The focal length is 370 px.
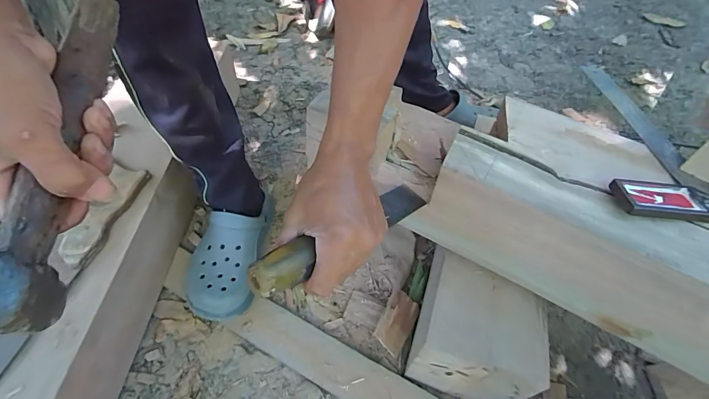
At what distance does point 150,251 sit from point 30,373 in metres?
0.21

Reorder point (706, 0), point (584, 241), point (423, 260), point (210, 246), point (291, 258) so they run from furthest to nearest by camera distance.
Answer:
point (706, 0) → point (423, 260) → point (210, 246) → point (584, 241) → point (291, 258)

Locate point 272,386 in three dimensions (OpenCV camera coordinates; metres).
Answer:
(-0.127, 0.287, 0.568)

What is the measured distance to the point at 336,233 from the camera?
0.944 ft

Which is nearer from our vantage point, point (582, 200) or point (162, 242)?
point (582, 200)

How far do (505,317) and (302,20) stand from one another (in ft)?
3.36

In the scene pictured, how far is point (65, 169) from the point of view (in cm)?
21.2

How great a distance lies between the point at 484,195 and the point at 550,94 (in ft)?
2.55

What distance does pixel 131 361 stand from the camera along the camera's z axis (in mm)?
555

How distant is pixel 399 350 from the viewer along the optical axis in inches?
22.85

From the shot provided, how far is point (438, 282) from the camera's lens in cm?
47.7

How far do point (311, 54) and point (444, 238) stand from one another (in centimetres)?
77.9

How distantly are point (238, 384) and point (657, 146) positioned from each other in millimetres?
652

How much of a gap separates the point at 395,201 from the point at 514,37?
3.256ft

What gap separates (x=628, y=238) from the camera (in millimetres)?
345

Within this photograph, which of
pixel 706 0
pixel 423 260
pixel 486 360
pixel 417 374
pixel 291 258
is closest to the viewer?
pixel 291 258

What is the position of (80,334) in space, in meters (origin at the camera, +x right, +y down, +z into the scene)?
(-0.336, 0.165, 0.454)

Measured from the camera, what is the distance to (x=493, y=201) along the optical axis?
38.9 cm

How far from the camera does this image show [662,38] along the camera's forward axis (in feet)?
3.89

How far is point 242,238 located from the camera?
2.022 ft

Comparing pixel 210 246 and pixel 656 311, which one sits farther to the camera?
pixel 210 246

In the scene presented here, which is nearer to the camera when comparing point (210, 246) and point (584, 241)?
point (584, 241)

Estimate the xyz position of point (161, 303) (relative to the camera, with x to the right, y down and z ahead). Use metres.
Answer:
(-0.325, 0.176, 0.623)
